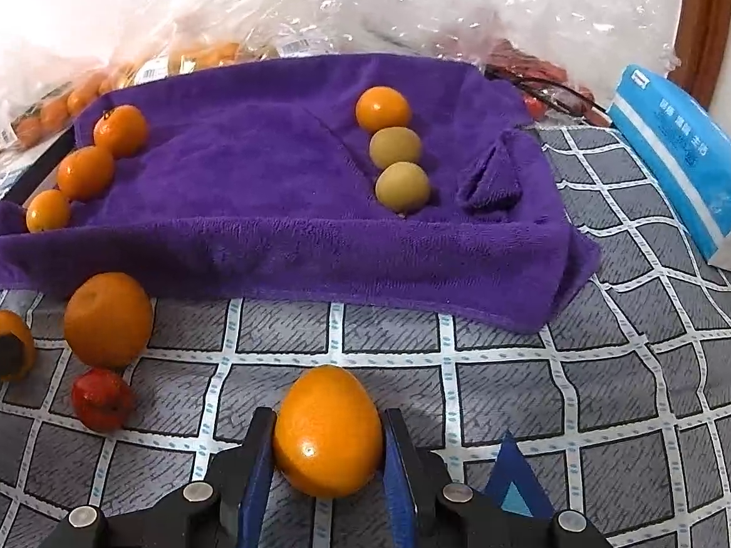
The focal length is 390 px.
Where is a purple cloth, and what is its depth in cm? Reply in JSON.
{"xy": [246, 193], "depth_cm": 19.8}
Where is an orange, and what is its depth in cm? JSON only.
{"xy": [329, 436], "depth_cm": 9.9}
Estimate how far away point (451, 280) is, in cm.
13.2
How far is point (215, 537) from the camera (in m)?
0.07
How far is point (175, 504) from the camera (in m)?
0.07
